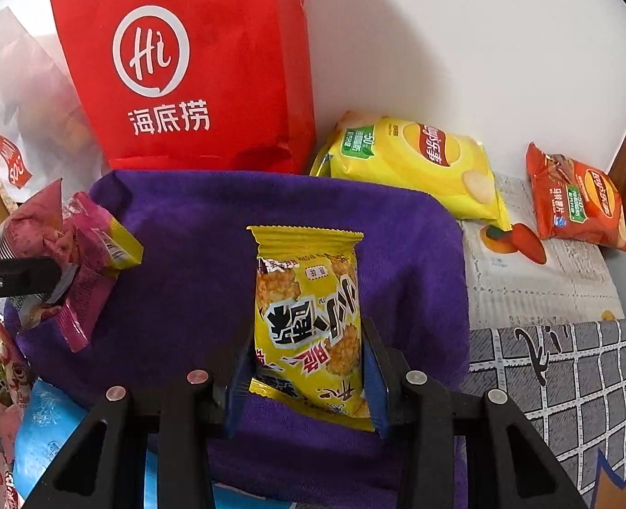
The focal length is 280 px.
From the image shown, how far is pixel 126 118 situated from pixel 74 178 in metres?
0.13

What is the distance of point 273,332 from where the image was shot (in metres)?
0.09

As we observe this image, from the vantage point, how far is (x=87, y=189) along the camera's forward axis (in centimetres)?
26.5

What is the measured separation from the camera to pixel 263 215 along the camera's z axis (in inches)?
8.83

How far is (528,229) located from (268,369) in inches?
11.29

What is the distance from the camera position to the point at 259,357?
9.0 centimetres

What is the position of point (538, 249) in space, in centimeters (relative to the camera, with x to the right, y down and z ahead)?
(22.4, -0.5, 21.3)

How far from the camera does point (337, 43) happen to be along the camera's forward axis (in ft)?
0.72

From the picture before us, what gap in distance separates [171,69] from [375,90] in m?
0.20

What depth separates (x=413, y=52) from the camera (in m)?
0.21

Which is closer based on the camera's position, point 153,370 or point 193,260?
point 153,370

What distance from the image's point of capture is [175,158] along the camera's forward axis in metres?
0.23

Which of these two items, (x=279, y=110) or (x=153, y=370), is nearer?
(x=153, y=370)

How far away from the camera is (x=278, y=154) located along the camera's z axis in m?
0.21

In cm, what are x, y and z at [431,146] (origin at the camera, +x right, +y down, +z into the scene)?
(11.1, -10.0, 23.2)

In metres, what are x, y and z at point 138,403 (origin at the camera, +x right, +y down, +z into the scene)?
(-0.053, 0.045, 0.064)

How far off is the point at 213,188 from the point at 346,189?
115 mm

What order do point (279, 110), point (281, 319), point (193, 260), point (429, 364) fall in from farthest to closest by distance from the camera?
point (193, 260) > point (279, 110) > point (429, 364) > point (281, 319)

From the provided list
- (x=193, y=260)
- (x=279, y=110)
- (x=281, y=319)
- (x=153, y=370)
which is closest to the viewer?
(x=281, y=319)

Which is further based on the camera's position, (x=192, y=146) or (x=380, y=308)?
(x=192, y=146)

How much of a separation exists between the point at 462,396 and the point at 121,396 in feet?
0.34

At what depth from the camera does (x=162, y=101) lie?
18.4cm

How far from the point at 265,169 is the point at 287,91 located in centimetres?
7.2
